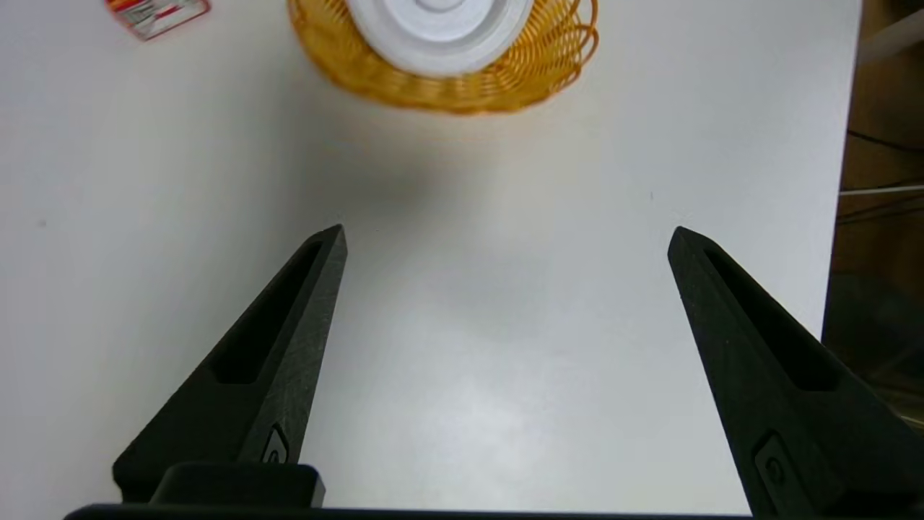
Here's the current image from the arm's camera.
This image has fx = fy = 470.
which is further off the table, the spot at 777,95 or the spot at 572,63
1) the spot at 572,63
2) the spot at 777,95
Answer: 1
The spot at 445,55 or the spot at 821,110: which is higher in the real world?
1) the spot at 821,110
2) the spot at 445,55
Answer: 2
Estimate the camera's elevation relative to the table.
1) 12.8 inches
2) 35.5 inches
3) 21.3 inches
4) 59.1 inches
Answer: 1
